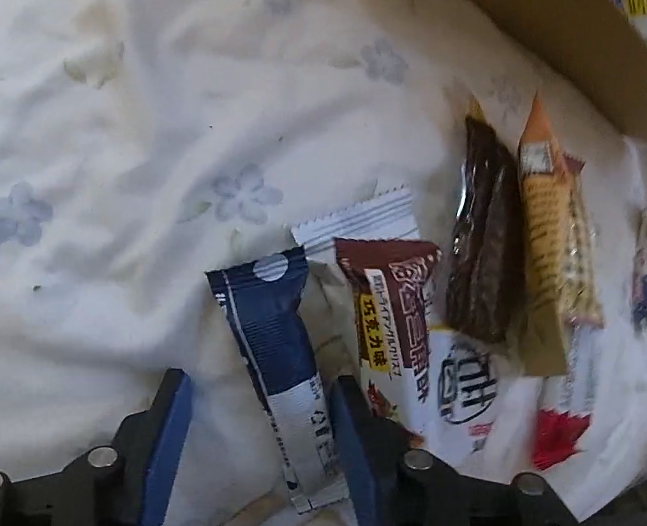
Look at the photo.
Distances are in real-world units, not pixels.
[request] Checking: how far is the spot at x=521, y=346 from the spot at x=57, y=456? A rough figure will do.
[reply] 17 cm
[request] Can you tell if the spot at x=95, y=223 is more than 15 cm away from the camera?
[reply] Nope
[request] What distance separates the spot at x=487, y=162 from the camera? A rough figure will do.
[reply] 14 cm
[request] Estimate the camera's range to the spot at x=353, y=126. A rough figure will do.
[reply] 14 cm
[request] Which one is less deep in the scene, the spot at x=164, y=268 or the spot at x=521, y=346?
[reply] The spot at x=164, y=268
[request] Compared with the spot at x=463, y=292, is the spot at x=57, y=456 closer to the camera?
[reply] Yep
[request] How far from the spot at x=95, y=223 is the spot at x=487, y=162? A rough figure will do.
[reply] 14 cm
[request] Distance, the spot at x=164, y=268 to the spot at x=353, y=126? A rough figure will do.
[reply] 8 cm
